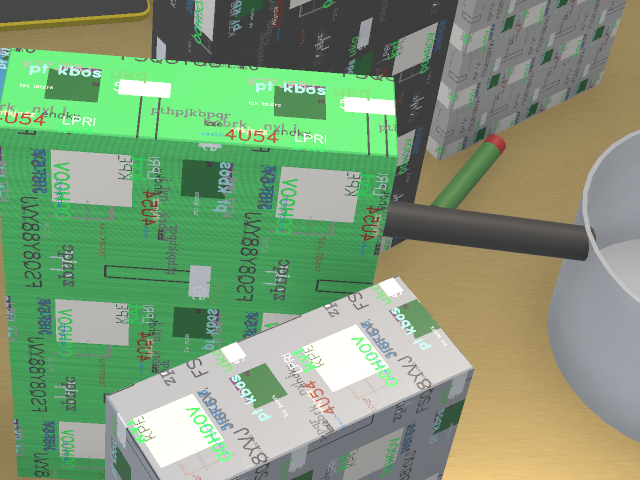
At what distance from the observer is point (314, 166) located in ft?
2.385

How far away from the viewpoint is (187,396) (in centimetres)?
70.1

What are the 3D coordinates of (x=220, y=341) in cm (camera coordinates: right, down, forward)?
(-5.3, 5.4, 82.4)

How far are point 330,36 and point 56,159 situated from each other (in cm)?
20.7

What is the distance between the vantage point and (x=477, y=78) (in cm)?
109.7

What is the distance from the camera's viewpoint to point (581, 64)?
1.180 metres

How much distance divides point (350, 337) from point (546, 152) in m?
0.468

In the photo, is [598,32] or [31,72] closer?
[31,72]

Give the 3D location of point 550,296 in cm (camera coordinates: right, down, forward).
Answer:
(15.9, 3.9, 106.3)

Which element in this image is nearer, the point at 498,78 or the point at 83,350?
the point at 83,350

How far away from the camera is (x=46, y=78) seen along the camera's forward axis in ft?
2.403

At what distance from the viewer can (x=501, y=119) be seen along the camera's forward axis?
3.799 feet

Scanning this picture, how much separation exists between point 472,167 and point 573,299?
0.173m

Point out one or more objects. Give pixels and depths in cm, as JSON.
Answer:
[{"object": "marker", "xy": [471, 173], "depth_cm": 111.4}]

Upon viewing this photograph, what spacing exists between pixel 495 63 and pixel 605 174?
13.3cm

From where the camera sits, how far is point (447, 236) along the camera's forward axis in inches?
36.24

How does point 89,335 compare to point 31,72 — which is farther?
point 89,335

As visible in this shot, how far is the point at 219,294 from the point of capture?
79.5 centimetres
